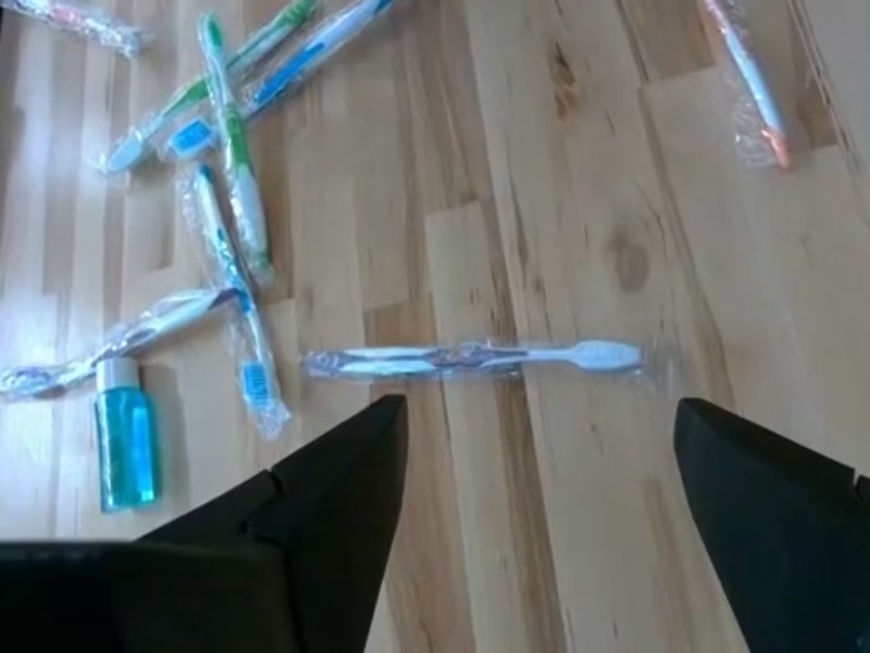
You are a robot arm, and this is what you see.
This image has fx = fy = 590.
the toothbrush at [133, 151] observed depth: 40.6 centimeters.
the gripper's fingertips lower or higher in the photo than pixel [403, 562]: Higher.
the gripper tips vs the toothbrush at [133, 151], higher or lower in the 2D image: Lower.
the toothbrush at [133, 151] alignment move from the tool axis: 26.2 centimeters left, 3.5 centimeters up.
